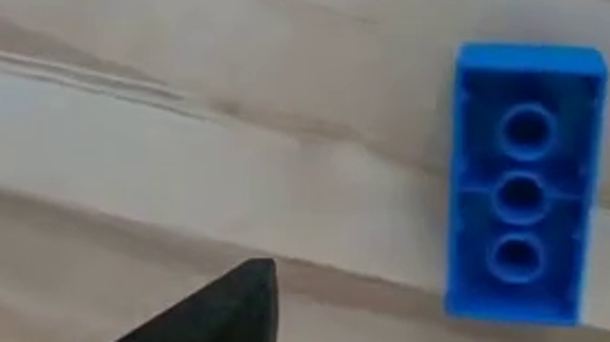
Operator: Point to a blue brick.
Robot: (522, 212)
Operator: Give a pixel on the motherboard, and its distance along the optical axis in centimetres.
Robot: Can't see any motherboard
